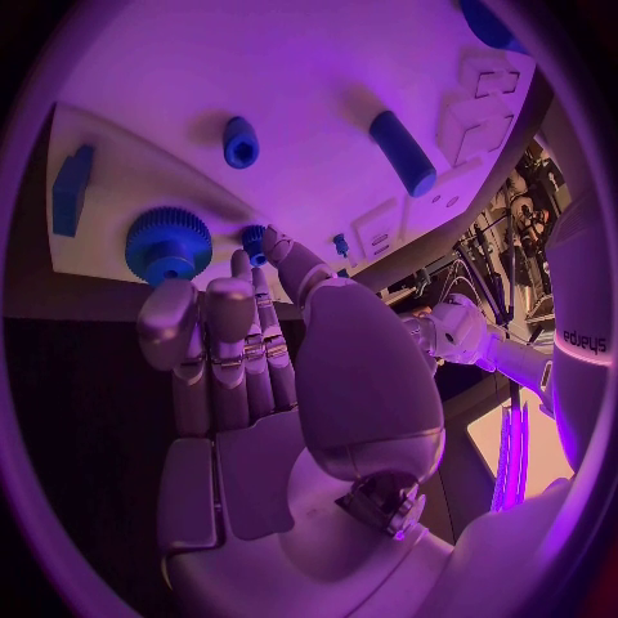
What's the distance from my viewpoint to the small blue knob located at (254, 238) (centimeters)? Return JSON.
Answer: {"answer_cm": 11.8}
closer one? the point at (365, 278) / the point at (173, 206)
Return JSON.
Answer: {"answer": "point at (173, 206)"}
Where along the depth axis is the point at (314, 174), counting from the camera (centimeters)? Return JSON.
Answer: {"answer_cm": 9.3}
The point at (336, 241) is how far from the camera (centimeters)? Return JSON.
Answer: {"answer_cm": 17.8}
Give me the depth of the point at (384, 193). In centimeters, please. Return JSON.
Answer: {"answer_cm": 13.2}
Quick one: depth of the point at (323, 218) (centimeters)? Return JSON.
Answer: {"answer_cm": 14.2}
